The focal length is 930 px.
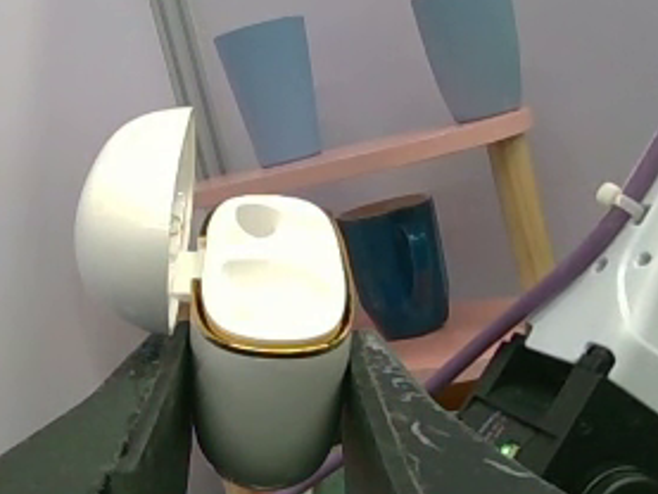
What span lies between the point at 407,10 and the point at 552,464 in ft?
2.195

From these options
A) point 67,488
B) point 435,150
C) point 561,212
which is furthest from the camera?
point 561,212

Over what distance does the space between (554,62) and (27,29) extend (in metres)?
0.503

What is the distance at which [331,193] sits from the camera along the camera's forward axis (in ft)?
3.228

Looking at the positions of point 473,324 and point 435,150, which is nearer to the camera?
point 435,150

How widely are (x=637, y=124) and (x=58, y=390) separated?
0.583 metres

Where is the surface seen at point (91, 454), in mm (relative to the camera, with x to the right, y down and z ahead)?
(-24, 21, 91)

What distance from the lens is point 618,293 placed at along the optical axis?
317 mm

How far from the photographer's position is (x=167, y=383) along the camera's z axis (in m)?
0.116

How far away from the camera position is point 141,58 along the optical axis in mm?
1018

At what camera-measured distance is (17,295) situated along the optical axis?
0.853m

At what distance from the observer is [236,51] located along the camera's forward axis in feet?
2.770

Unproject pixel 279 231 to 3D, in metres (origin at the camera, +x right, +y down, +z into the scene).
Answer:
(-0.008, -0.002, 0.139)

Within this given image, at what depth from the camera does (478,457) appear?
0.095 metres

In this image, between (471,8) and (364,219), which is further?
(364,219)

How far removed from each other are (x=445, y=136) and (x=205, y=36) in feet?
1.427

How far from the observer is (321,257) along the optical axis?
0.442 feet

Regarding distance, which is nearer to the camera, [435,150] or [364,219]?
[435,150]

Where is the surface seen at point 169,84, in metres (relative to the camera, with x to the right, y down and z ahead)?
(-0.184, -0.187, 1.054)

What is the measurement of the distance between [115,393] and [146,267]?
24 millimetres

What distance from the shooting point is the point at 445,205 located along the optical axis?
3.012 ft

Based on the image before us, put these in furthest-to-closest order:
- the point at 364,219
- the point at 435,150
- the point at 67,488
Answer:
the point at 364,219 → the point at 435,150 → the point at 67,488

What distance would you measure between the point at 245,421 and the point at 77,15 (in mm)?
900
